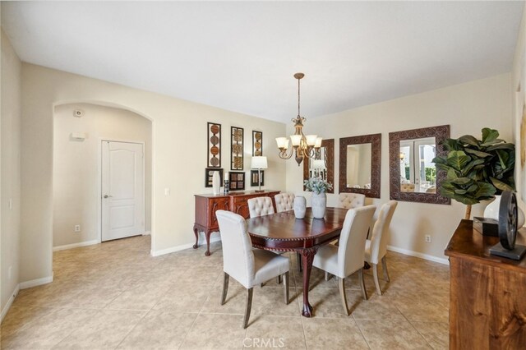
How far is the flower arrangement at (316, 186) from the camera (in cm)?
274.8
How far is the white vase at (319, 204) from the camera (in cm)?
275.6
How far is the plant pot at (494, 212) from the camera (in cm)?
170.7
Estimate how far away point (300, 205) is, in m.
2.715
